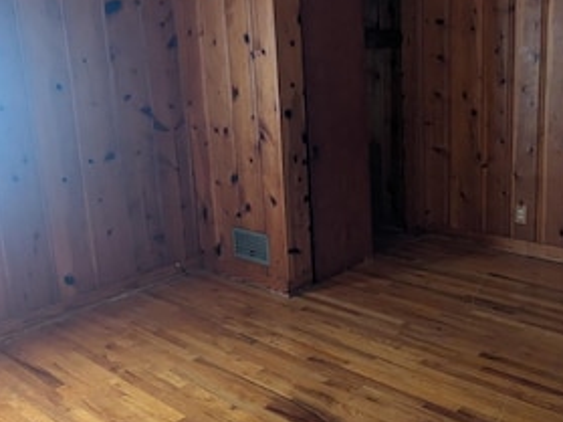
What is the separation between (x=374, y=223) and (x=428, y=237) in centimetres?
60

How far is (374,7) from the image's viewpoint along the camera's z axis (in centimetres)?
466

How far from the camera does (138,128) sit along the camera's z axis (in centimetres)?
404

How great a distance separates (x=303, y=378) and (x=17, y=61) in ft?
7.55

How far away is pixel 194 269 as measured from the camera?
440 cm

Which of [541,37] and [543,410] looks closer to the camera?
[543,410]

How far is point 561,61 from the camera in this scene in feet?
12.4

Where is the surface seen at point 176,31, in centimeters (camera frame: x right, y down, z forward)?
(-67, -121, 408)

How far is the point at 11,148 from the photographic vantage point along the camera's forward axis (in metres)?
3.55

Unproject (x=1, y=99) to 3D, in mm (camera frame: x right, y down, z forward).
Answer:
(-1466, -611, 3471)

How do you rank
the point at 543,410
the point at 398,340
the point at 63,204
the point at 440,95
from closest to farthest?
the point at 543,410 → the point at 398,340 → the point at 63,204 → the point at 440,95

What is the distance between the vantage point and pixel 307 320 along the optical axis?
11.4ft

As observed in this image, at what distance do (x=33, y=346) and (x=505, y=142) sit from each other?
3265 millimetres

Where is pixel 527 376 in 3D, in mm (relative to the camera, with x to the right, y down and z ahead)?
(1147, 764, 2658)

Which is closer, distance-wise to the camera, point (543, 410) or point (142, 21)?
point (543, 410)

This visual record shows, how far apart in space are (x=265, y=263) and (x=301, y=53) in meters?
1.36

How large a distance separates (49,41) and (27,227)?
106 centimetres

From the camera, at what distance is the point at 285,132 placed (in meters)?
3.65

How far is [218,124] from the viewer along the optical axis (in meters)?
4.02

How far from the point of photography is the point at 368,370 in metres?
2.87

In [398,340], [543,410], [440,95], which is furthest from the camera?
[440,95]

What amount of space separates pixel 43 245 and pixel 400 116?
2739 mm

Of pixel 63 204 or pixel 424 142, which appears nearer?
pixel 63 204
